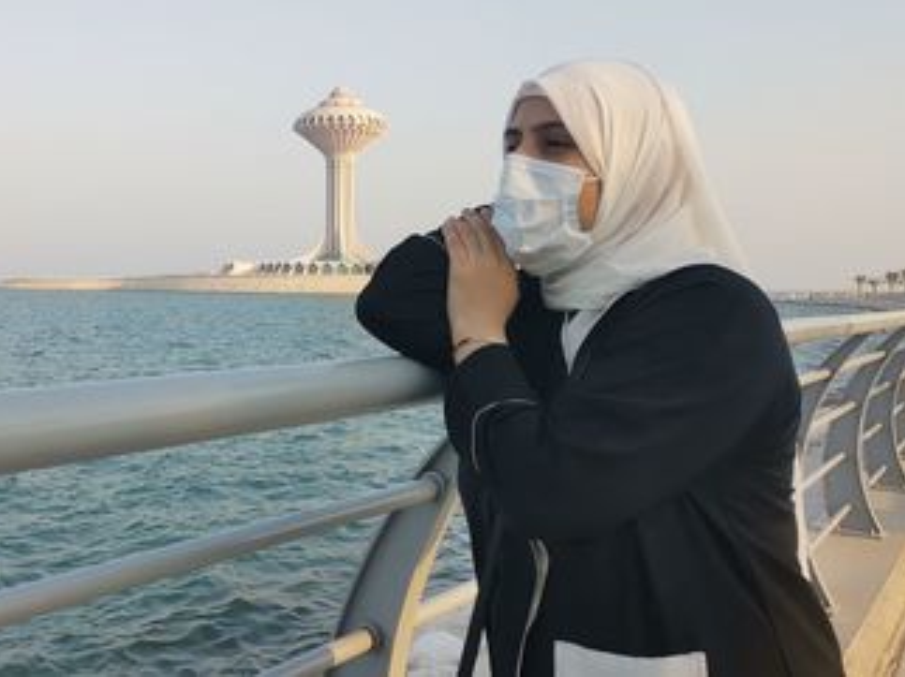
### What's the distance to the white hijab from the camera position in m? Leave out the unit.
1.72

